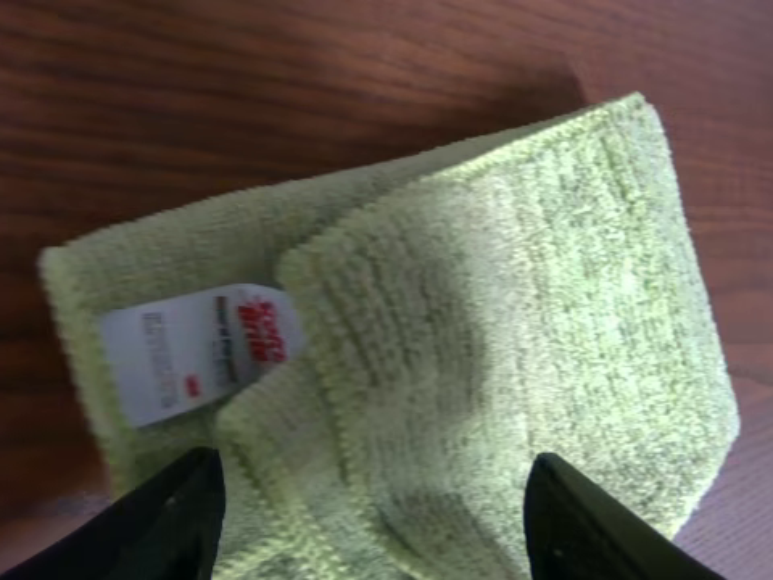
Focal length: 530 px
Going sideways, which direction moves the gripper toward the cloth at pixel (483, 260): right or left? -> Right.
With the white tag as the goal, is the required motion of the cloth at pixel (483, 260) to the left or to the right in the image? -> Left.
